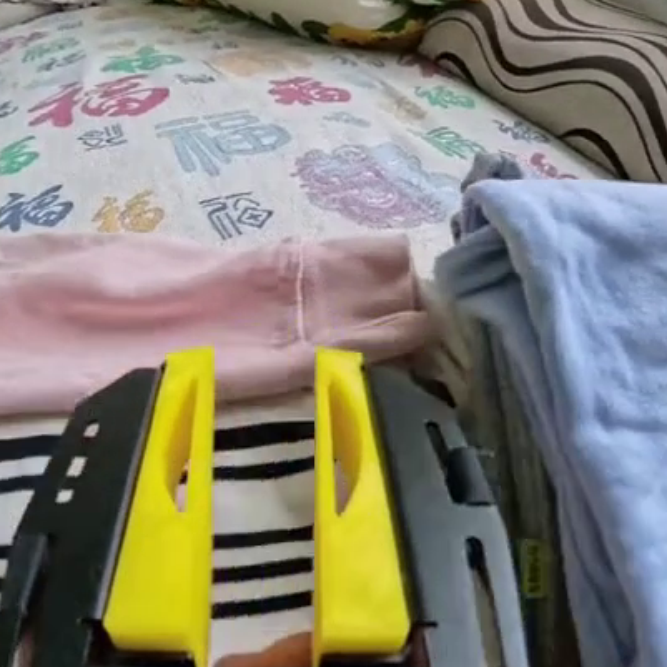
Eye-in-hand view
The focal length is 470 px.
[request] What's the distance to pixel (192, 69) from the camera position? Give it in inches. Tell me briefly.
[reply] Along the camera's viewing axis, pixel (192, 69) is 28.0 inches out.
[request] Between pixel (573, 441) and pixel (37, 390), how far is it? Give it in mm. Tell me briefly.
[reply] The vector from pixel (37, 390) to pixel (573, 441) has a length of 256 millimetres.
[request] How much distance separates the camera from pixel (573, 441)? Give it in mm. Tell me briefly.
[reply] From the viewpoint of this photo, pixel (573, 441) is 154 millimetres away.
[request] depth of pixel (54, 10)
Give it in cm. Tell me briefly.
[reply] Relative to the camera, pixel (54, 10) sits at a depth of 110.8 centimetres.
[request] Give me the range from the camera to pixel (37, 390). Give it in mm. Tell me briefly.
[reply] The range from the camera to pixel (37, 390) is 222 millimetres.
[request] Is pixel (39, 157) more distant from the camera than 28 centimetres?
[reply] Yes
